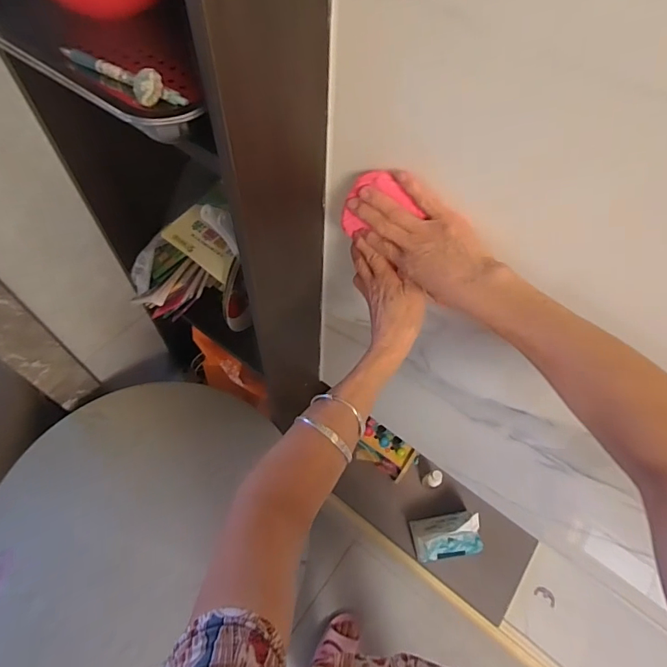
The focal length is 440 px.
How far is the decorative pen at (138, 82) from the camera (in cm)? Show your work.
Edges: (60, 48), (189, 103)
Real size parallel to the image plane: about 12.0 cm
Apparent size = sqrt((189 - 60)^2 + (103 - 48)^2) = 140 px
Distance from the camera = focal length * real size / apparent size = 440 * 12.0 / 140 = 37.7 cm
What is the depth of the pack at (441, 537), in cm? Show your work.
Edges: (412, 539), (479, 528)
Real size parallel to the image plane: about 15.5 cm
Apparent size = sqrt((479 - 412)^2 + (539 - 528)^2) = 68 px
Distance from the camera = focal length * real size / apparent size = 440 * 15.5 / 68 = 100.3 cm
